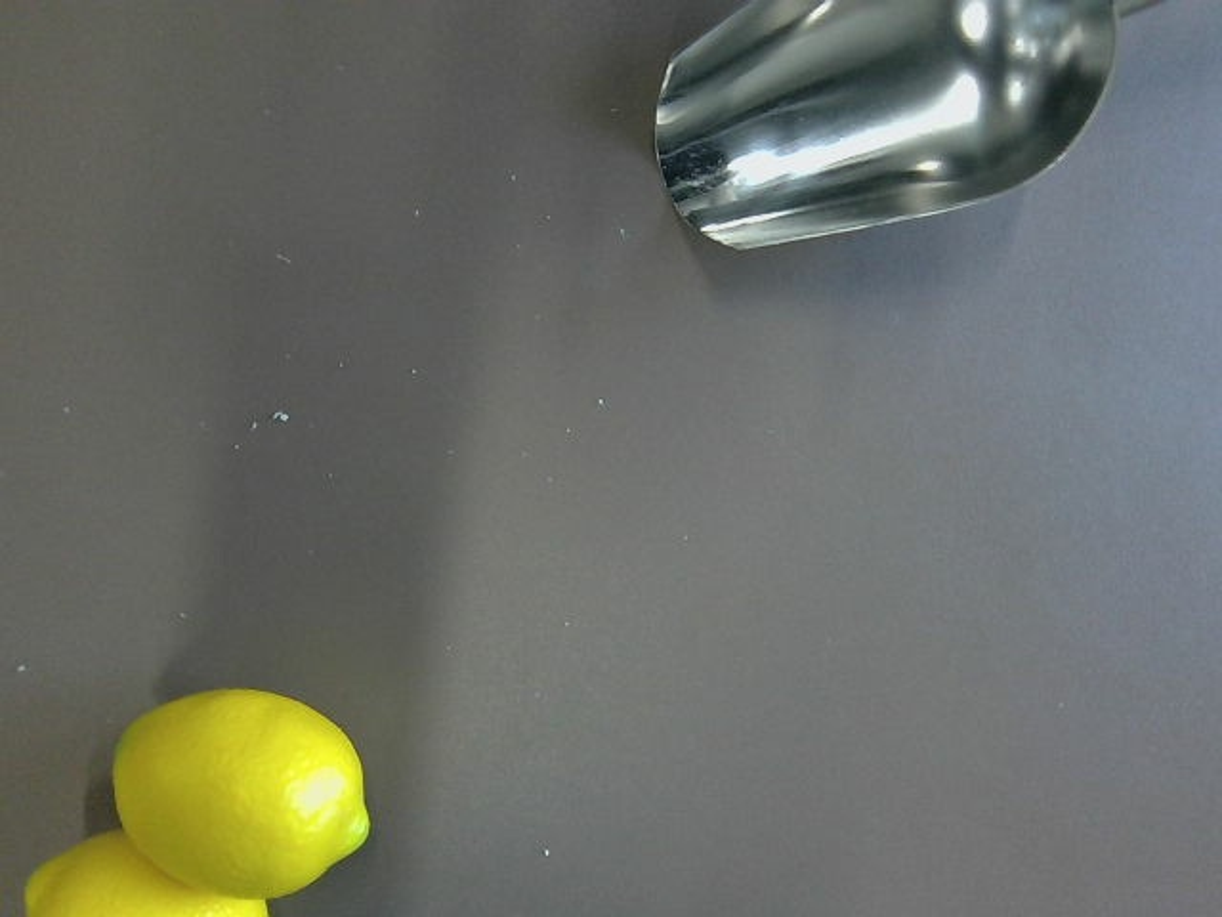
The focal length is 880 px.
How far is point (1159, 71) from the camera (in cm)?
32.2
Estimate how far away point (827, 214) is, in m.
0.308
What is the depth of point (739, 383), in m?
0.332
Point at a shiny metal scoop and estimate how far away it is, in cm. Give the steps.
Location: (879, 115)
Edge pixels: (655, 125), (1085, 125)
Apparent span = 1085 - 655 = 430 px
Actual span ≈ 14.0 cm
Distance = focal length · actual span / apparent span = 880 · 14.0 / 430 = 28.7 cm
